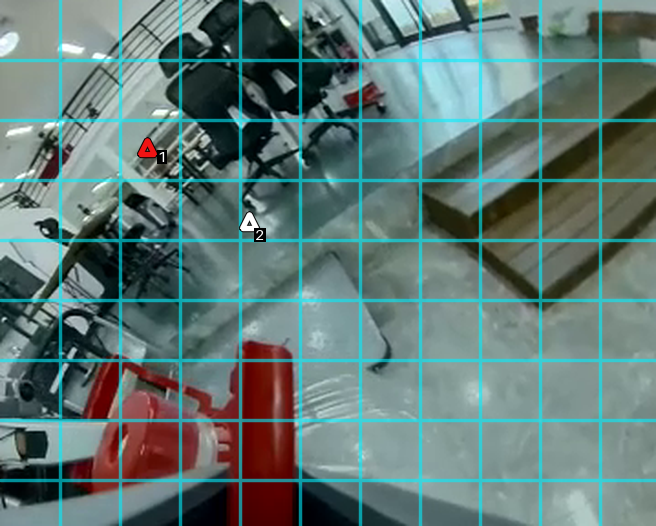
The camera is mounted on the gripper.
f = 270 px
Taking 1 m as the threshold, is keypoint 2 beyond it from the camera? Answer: Yep.
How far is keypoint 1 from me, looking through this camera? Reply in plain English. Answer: The range from the camera to keypoint 1 is 5.46 m.
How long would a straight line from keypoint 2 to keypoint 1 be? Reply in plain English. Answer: The 3D distance between keypoint 2 and keypoint 1 comes to 5.58 m.
